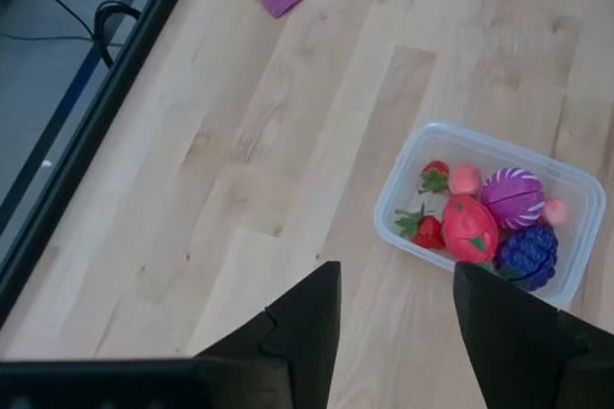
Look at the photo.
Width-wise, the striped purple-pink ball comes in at 47 mm.
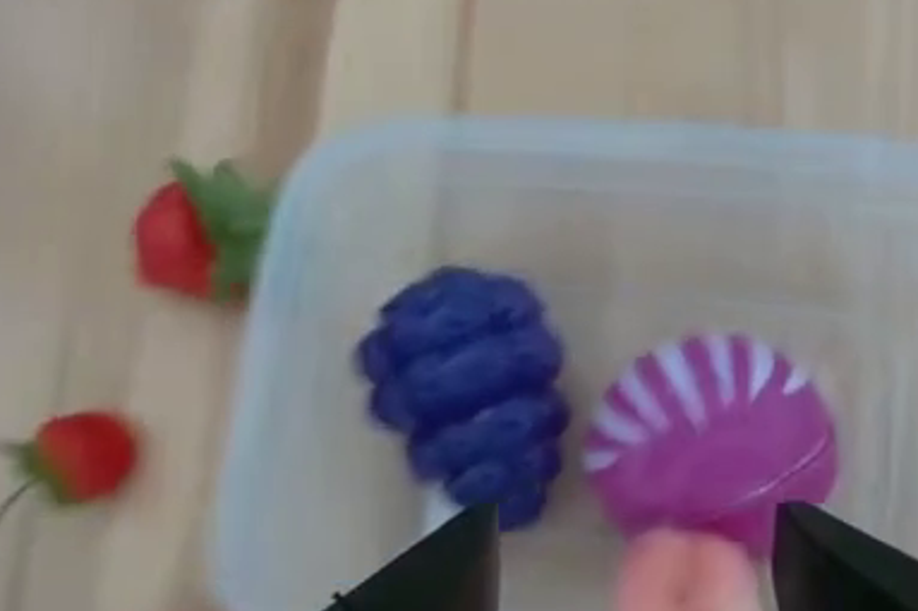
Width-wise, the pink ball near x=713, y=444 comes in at 52 mm.
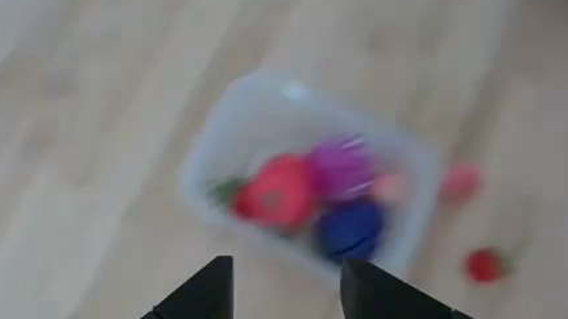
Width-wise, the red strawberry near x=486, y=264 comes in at 34 mm.
